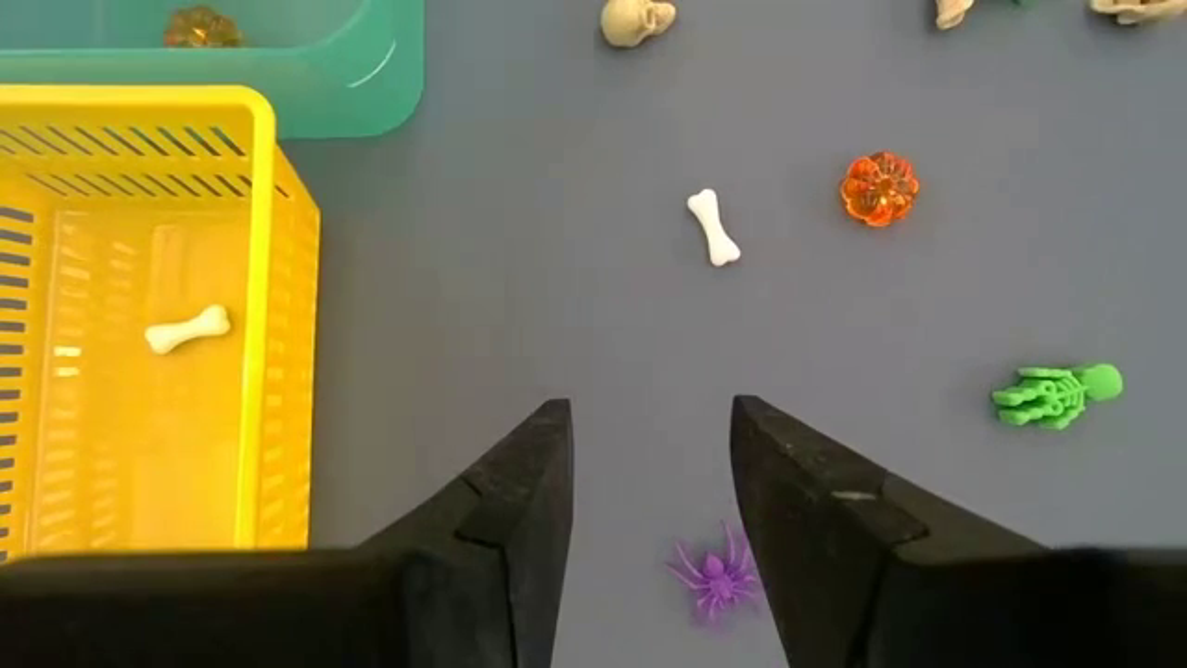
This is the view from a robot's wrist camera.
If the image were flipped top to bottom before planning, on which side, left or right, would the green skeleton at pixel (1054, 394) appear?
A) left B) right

B) right

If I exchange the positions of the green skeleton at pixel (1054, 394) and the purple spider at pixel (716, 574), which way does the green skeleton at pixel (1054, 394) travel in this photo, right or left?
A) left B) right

A) left

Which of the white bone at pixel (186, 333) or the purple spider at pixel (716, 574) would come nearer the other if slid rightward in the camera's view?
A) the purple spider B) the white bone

B) the white bone

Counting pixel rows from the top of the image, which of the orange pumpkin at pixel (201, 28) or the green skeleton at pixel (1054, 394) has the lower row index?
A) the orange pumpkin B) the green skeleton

A) the orange pumpkin

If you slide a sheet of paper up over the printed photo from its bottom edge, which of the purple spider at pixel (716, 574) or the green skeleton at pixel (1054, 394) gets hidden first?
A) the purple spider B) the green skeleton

A) the purple spider

